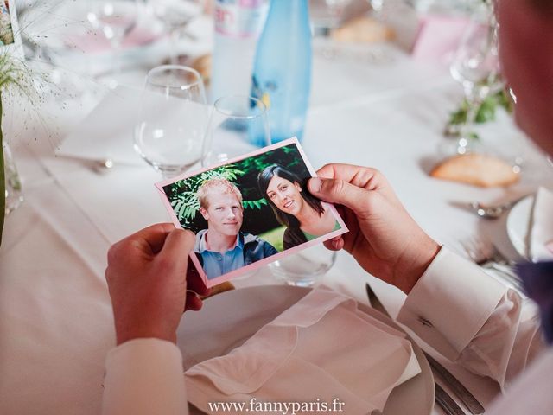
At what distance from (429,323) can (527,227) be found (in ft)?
1.17

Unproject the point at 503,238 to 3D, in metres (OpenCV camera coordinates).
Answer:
(0.44, 0.06, 1.06)

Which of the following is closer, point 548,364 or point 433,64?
point 548,364

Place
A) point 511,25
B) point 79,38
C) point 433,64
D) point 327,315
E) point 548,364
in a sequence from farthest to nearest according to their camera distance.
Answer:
point 433,64 > point 79,38 > point 327,315 > point 511,25 > point 548,364

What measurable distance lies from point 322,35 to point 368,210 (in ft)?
3.80

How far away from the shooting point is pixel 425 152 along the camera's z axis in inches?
51.7

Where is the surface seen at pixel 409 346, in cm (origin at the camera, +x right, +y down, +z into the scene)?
(17, 18, 71)

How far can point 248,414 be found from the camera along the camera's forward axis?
0.64m

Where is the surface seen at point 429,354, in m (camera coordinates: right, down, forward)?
(0.23, 0.22, 0.81)

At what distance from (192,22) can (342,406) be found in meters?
1.41

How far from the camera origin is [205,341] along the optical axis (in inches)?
28.8

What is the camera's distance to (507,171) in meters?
1.23

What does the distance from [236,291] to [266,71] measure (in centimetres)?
59

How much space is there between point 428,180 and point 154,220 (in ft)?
2.00

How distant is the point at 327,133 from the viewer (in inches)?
52.4

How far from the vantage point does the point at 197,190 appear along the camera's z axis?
759mm

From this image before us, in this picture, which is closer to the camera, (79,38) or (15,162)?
(15,162)

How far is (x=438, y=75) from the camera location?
65.4 inches

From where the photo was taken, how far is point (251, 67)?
1354 millimetres

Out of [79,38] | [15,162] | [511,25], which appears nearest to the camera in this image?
[511,25]

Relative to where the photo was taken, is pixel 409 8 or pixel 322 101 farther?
pixel 409 8

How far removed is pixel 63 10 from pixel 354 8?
44.9 inches

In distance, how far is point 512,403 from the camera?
0.48 metres
